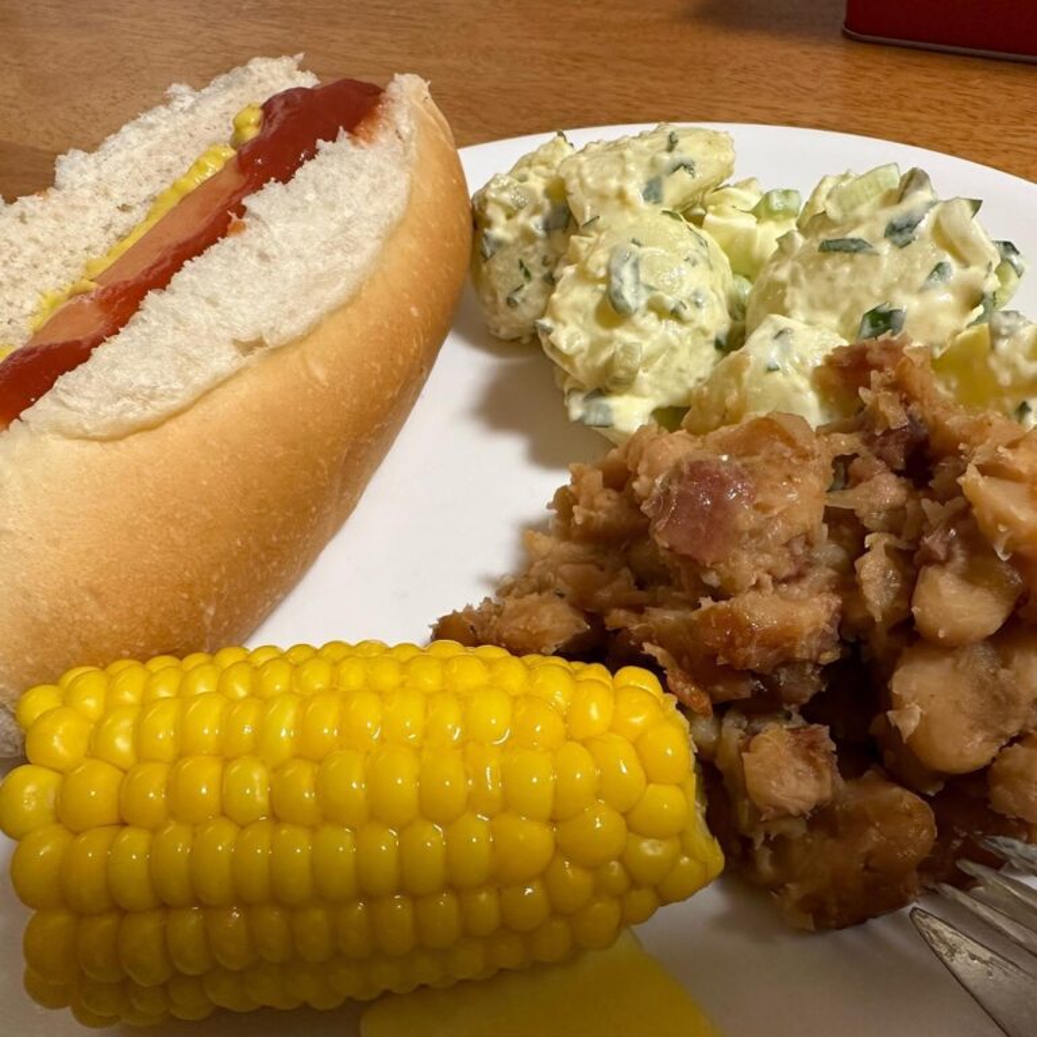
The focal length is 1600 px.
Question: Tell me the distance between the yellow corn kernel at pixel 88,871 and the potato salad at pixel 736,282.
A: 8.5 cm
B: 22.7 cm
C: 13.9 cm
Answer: C

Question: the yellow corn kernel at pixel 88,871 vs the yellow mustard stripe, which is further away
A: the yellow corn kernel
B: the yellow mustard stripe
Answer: B

